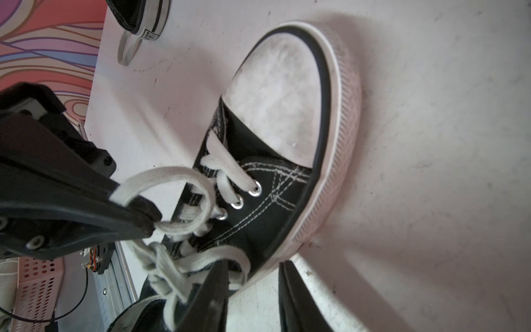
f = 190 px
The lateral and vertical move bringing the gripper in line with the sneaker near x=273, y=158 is 0.008 meters to the right and 0.050 meters up.
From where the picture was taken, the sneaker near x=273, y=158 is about 0.092 meters away.
